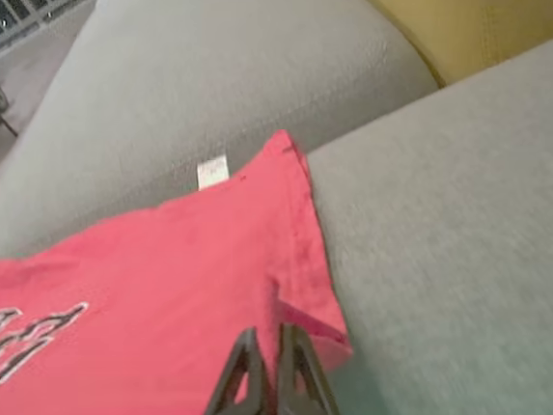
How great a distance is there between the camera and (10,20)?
3180 millimetres

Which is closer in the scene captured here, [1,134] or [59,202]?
[59,202]

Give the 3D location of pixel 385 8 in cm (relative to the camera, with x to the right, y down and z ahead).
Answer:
(12.1, -21.8, 55.7)

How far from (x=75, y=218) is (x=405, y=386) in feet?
1.448

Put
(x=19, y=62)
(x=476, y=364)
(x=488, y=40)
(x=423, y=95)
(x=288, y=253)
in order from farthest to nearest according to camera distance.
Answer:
(x=19, y=62)
(x=423, y=95)
(x=488, y=40)
(x=288, y=253)
(x=476, y=364)

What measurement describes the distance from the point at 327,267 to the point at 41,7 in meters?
3.585

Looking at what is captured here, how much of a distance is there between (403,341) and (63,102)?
73.8 cm

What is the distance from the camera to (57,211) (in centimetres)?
52.8

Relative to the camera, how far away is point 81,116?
676mm

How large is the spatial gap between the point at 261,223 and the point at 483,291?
11.0 cm

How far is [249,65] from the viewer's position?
55.2 cm

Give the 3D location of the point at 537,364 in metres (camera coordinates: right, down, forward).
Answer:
(0.085, 0.051, 0.153)

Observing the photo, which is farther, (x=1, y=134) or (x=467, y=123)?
(x=1, y=134)

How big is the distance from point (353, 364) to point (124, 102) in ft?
1.780

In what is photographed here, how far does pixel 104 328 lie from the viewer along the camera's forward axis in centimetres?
20.5

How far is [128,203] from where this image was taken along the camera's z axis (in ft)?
1.659

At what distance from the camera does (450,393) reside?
15.7 cm

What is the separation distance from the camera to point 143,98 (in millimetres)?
611

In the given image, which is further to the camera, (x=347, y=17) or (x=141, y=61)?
(x=141, y=61)

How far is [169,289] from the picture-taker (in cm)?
21.5

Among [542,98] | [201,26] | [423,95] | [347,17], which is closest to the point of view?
[542,98]

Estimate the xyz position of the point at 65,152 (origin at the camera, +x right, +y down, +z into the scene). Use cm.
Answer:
(-26.2, -6.8, 60.0)

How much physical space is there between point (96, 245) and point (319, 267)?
0.135 meters
